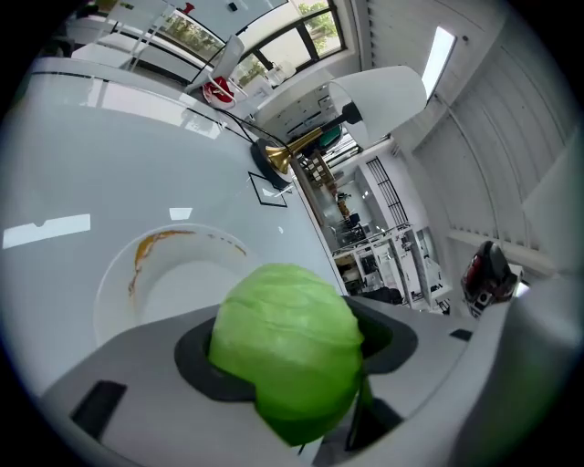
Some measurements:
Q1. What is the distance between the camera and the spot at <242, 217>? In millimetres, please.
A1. roughly 176mm

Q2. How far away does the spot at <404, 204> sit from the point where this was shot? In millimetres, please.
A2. roughly 6089mm

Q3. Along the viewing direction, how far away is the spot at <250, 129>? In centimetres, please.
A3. roughly 216.8cm

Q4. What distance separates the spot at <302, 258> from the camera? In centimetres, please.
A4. roughly 27.4cm

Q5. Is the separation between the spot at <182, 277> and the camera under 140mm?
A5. yep

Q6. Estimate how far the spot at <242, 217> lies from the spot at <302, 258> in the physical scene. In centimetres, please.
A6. roughly 14.9cm

